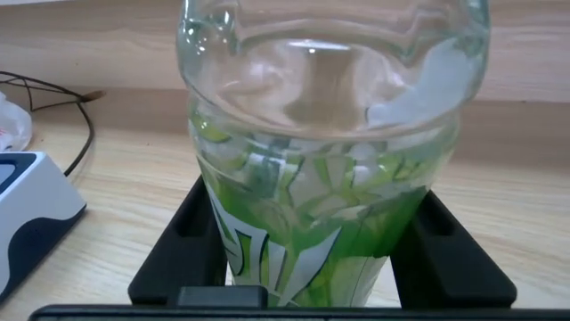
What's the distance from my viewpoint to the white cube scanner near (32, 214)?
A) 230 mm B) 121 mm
A
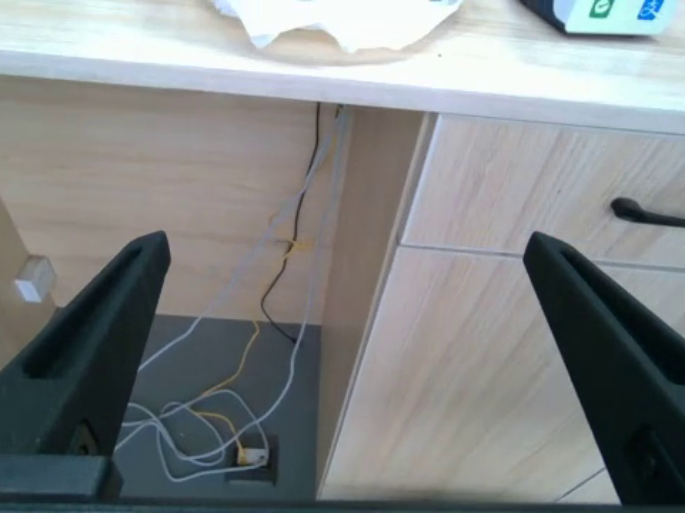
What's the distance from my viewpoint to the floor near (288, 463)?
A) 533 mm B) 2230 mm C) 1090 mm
C
